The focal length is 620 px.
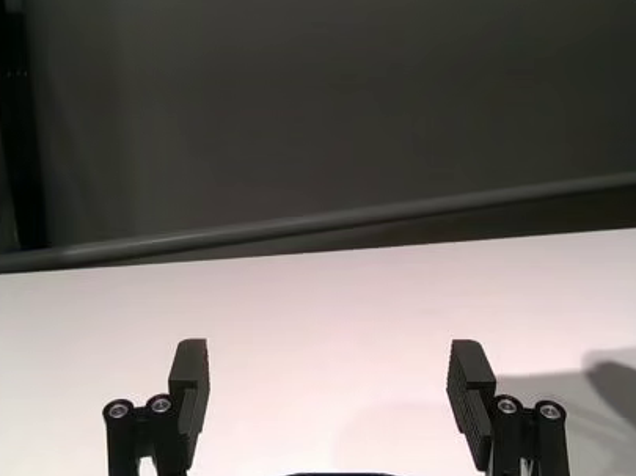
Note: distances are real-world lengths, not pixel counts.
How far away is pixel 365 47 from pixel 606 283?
55.0 centimetres

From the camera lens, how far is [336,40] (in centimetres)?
84.0

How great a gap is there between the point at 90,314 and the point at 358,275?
0.554ft

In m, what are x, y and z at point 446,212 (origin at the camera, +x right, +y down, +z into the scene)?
(0.174, -0.035, 0.839)

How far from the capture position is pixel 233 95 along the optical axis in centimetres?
82.2

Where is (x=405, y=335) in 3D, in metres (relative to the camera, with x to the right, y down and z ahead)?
(0.049, 0.054, 0.355)

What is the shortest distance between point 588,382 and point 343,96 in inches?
24.80

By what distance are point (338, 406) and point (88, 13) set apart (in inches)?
24.24

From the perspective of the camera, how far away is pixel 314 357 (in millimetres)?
334

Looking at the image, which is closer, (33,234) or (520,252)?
(520,252)

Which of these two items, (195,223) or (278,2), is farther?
(195,223)

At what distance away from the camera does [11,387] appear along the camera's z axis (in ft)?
0.984

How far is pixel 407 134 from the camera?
0.955m

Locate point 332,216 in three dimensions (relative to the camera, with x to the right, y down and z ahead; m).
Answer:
(0.017, -0.029, 0.774)

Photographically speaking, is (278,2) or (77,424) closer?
(77,424)

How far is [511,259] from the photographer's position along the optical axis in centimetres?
44.0

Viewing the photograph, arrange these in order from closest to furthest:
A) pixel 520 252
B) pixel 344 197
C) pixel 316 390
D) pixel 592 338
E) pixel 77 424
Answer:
pixel 77 424
pixel 316 390
pixel 592 338
pixel 520 252
pixel 344 197

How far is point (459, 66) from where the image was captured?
0.934m

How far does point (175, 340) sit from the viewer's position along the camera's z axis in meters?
0.340

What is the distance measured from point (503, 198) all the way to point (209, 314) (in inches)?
23.97

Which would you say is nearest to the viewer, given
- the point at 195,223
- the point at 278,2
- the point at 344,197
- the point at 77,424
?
the point at 77,424

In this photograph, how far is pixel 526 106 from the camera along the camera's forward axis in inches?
40.05

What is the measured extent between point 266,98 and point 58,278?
513 millimetres
